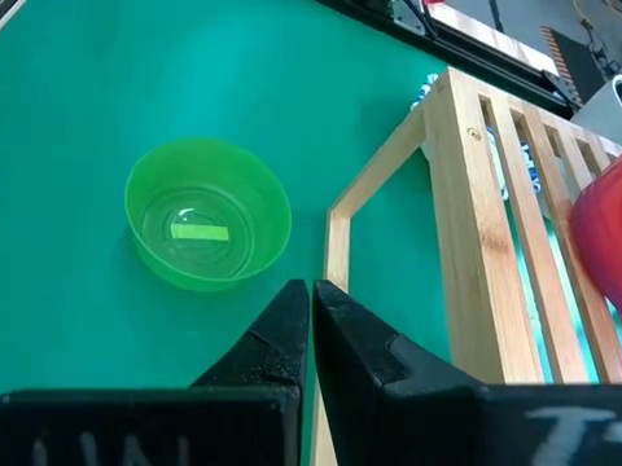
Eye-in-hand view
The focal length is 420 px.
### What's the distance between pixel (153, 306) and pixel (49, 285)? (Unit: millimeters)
about 68 millimeters

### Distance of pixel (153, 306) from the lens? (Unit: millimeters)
about 285 millimeters

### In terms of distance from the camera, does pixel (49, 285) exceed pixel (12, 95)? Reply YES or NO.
NO

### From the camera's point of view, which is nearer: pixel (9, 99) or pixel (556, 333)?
pixel (556, 333)

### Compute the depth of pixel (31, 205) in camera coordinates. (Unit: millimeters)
about 279 millimeters

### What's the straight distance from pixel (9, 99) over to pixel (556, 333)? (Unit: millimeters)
about 391 millimeters

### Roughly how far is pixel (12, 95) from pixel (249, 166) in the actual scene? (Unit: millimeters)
about 197 millimeters

